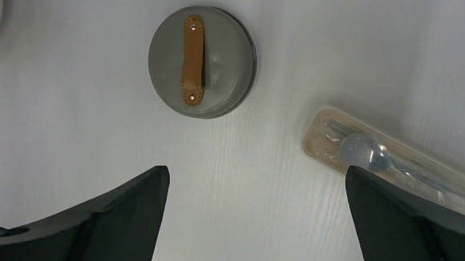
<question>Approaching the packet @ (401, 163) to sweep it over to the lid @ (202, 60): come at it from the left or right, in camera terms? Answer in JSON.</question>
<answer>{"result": "right"}</answer>
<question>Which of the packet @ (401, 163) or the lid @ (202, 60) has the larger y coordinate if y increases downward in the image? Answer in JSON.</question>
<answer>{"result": "the packet"}</answer>
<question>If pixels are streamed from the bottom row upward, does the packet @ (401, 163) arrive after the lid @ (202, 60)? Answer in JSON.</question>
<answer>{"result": "no"}</answer>
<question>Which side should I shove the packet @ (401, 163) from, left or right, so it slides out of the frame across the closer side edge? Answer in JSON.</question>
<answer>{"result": "left"}</answer>
